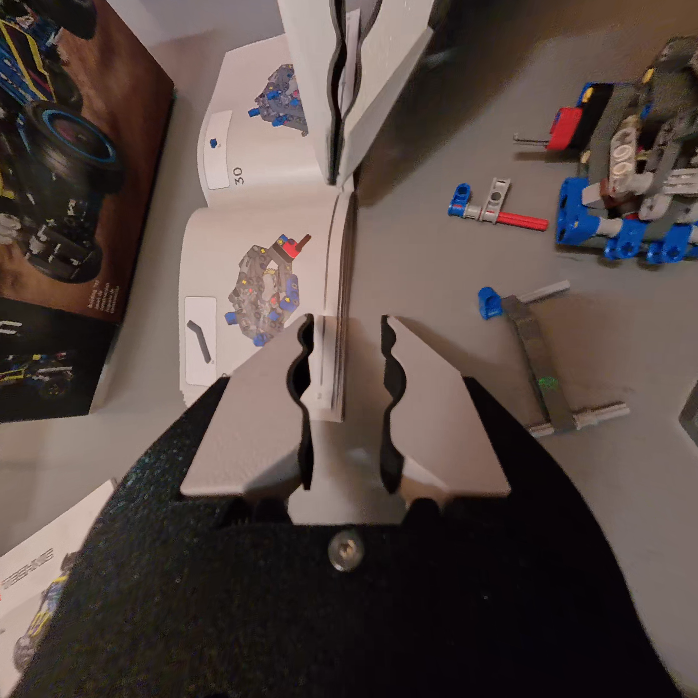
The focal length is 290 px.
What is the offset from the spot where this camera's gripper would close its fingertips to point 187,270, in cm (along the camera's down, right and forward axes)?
(-3.4, -10.0, 2.8)

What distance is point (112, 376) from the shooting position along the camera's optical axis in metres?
0.208

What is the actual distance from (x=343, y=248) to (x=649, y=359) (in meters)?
0.151

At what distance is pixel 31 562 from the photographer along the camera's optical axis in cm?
19.8

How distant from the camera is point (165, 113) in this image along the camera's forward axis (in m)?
0.222

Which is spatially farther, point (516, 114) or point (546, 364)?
point (516, 114)

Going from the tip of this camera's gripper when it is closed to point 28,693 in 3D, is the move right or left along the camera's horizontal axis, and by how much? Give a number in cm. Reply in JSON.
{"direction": "left", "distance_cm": 4.2}

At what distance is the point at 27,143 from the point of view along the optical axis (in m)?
0.152

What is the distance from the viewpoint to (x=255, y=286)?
0.171m

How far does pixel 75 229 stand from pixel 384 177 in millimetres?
188

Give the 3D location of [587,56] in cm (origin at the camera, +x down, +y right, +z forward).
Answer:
(-15.2, 12.4, 15.2)

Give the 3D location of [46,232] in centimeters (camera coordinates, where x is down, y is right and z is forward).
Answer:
(-6.5, -16.9, 16.4)

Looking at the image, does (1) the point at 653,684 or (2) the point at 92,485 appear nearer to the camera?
(1) the point at 653,684

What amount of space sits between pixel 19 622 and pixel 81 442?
11.8 cm

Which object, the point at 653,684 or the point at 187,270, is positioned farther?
the point at 187,270

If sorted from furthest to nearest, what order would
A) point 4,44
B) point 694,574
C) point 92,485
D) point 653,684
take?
point 92,485 → point 4,44 → point 694,574 → point 653,684

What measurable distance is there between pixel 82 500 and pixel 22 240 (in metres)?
0.165

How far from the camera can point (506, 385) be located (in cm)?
14.2

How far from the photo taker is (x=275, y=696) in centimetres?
3.7

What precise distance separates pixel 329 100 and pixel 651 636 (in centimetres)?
25.1

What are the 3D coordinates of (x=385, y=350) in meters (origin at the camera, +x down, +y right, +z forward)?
(0.001, 0.016, 0.127)

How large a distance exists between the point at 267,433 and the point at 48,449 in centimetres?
24.7

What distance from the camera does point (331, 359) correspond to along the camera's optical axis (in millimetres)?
160

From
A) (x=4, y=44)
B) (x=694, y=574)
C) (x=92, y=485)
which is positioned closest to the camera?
(x=694, y=574)

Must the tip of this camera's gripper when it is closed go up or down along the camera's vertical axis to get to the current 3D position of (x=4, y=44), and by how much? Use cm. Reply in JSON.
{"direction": "up", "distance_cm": 13.1}

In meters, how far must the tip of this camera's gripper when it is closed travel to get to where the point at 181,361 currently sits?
0.113

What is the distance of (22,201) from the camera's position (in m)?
0.153
